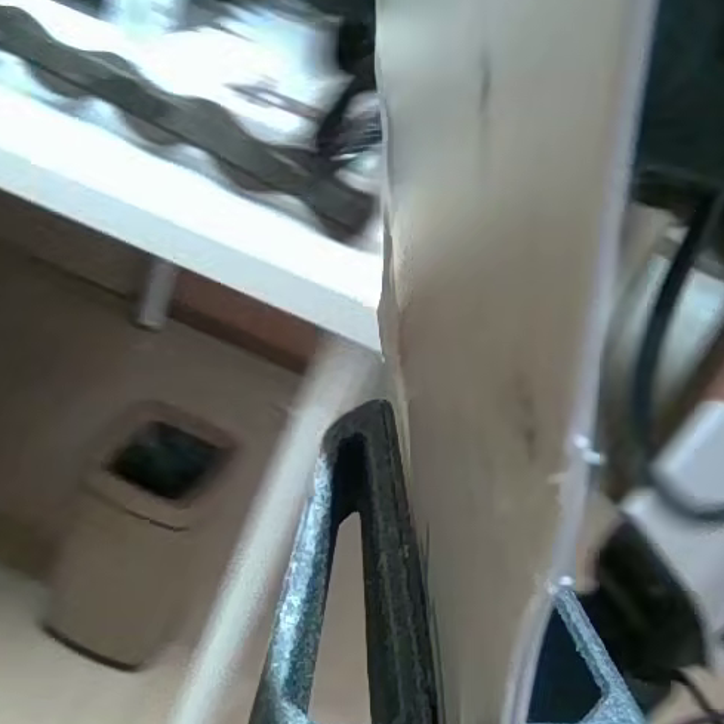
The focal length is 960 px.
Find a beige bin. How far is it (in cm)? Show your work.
Location: (128, 569)
Endpoints: (94, 657), (185, 413)
Span in the image = sqrt((185 - 94)^2 + (657 - 413)^2) = 260 px
Real span ≈ 34.7 cm
Depth = focal length * real span / span in the image = 960 * 34.7 / 260 = 128.1 cm
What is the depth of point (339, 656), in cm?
146.6
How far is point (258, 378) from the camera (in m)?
2.009
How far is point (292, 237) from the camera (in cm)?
76.3
